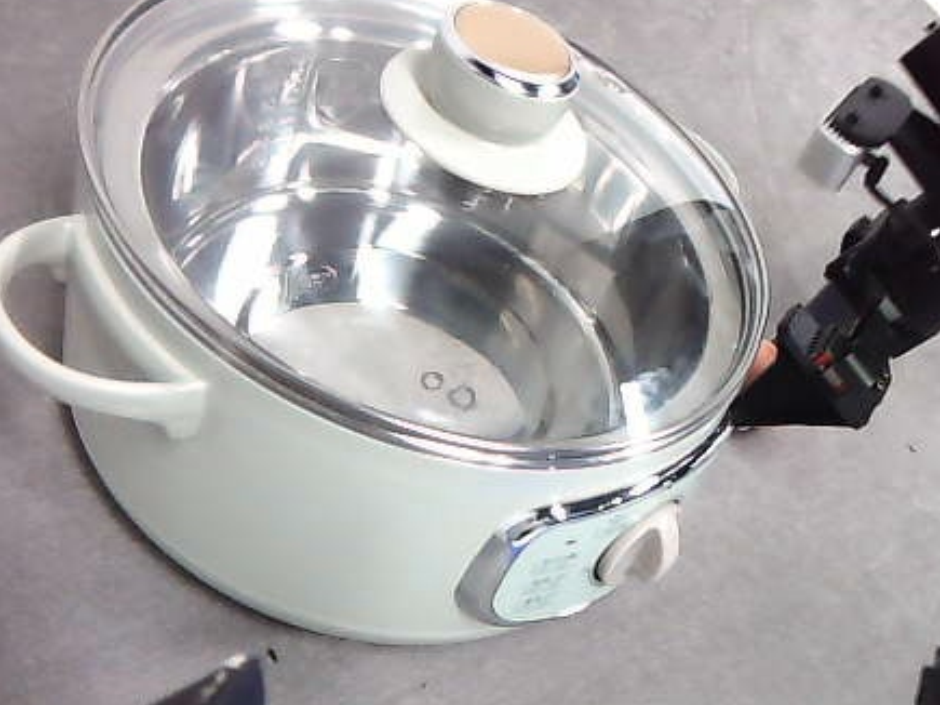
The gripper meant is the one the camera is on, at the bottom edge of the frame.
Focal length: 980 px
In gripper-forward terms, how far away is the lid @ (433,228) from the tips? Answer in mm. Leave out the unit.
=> 346
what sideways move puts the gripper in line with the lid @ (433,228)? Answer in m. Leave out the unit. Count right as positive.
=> -0.075
